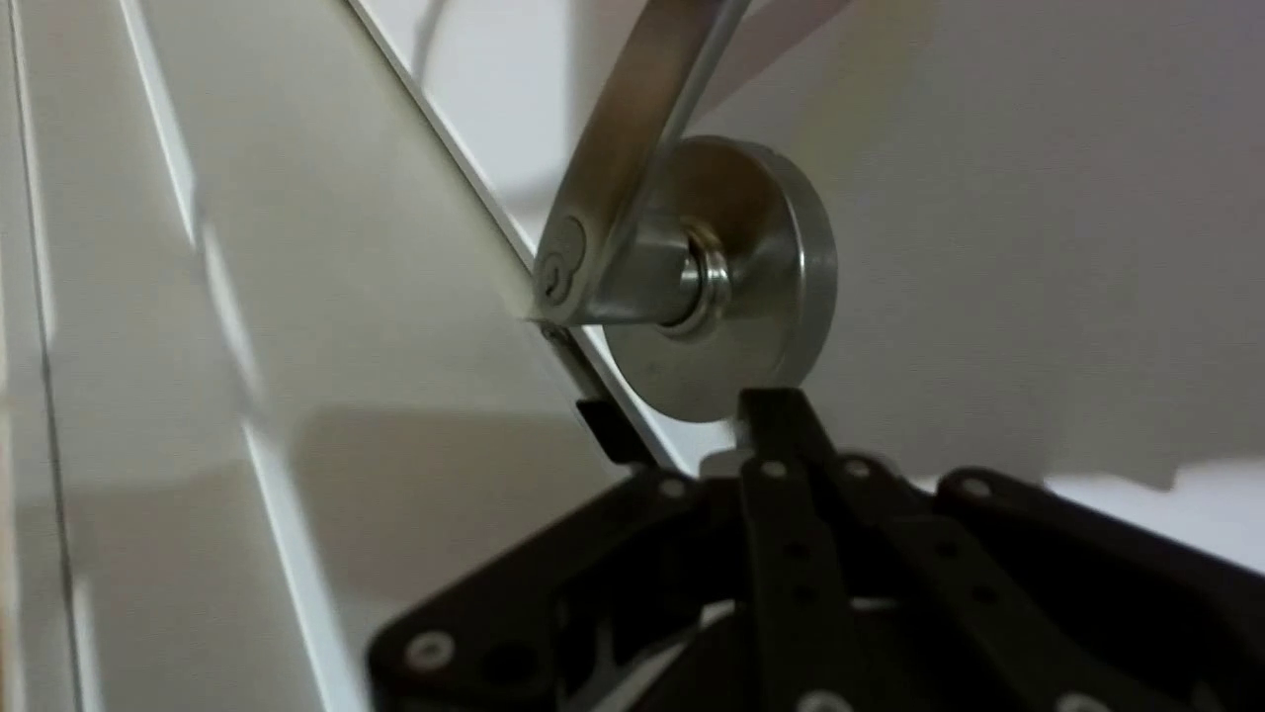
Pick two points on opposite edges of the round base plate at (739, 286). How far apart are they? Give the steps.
Physical span: about 8.7 cm
Opposite edges: (684, 419), (779, 155)
Span in the image = sqrt((779 - 684)^2 + (419 - 155)^2) = 281 px
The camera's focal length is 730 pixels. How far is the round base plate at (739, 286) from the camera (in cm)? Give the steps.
Depth = focal length * physical span / span in the image = 730 * 8.7 / 281 = 22.6 cm
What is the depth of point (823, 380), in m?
0.212
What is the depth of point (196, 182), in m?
0.251
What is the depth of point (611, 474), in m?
0.246
